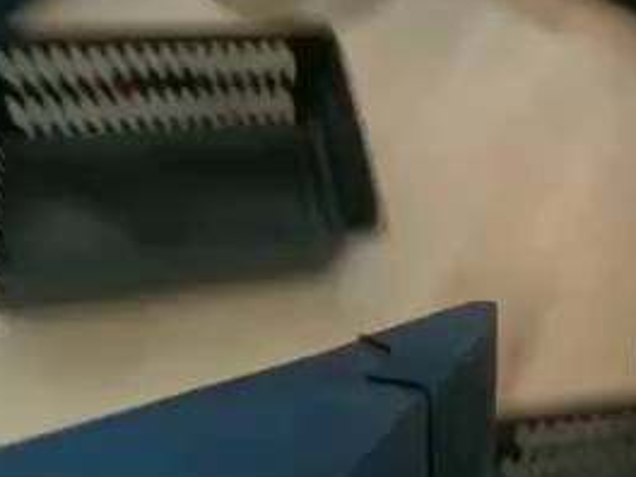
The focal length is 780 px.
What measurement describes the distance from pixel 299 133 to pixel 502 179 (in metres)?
0.12

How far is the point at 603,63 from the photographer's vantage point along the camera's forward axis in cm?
50.2

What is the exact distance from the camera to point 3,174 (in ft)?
1.28

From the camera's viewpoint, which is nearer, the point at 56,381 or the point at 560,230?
the point at 56,381

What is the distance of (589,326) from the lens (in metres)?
0.39

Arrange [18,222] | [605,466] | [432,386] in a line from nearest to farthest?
1. [432,386]
2. [605,466]
3. [18,222]

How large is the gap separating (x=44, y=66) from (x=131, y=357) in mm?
135

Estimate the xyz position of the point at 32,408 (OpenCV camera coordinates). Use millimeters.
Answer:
(-109, 67, 344)

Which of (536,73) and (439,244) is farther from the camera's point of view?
(536,73)

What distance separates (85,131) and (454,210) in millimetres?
186

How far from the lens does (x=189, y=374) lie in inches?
14.00

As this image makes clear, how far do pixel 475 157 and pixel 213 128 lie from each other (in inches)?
5.72

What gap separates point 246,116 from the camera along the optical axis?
0.41m

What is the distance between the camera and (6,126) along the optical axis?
1.288 ft

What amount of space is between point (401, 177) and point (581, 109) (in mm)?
140

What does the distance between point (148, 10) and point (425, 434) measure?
443mm

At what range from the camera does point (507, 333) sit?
378 mm

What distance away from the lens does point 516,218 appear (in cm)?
42.1

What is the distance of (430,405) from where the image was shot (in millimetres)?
65

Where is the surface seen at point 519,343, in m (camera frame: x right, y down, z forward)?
(0.099, 0.052, 0.376)

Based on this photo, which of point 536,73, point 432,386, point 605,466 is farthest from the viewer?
point 536,73

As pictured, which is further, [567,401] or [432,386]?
[567,401]

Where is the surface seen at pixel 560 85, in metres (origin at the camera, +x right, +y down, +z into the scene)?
(0.157, -0.100, 0.486)
